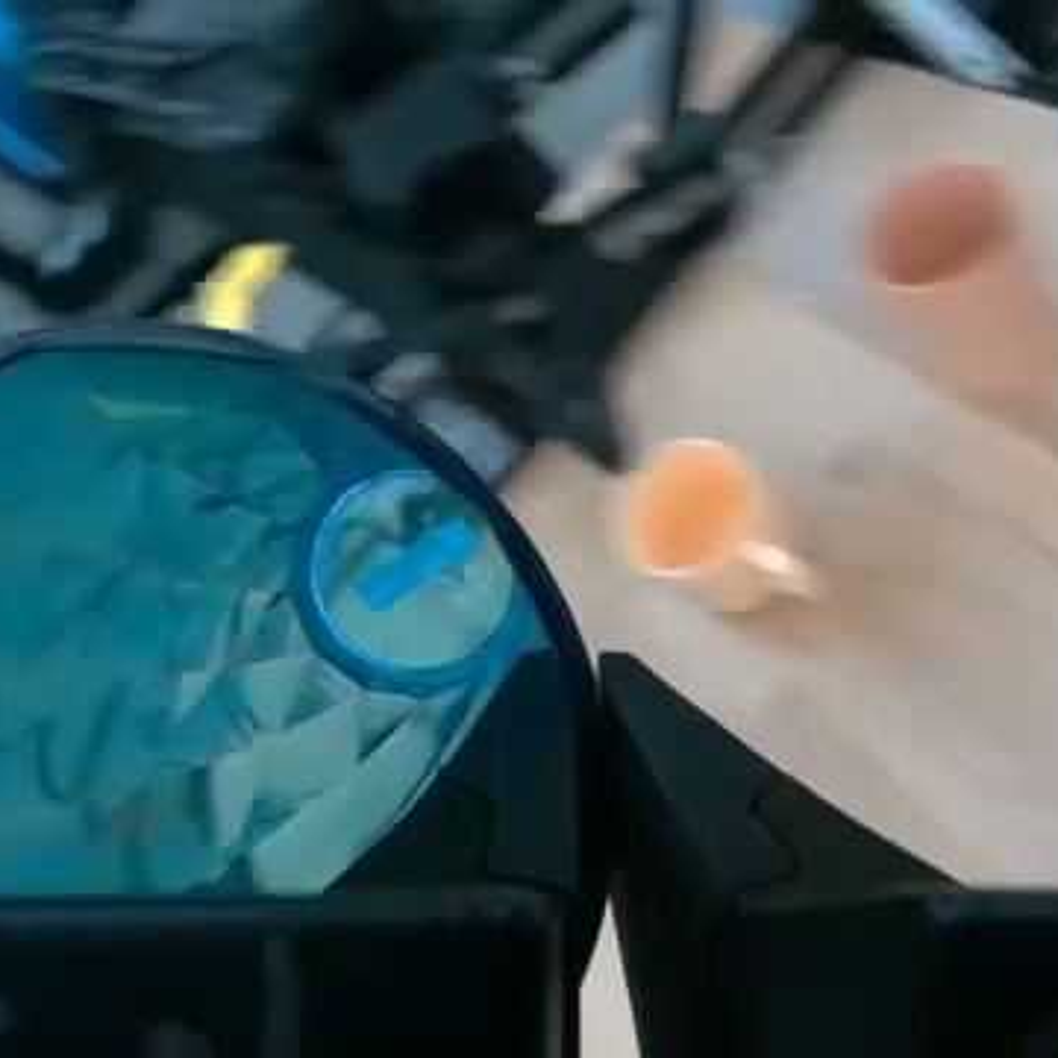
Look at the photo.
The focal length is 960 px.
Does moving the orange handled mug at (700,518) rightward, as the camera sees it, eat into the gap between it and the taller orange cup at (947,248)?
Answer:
yes
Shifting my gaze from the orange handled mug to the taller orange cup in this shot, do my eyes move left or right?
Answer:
right
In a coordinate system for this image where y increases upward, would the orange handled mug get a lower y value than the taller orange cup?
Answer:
yes
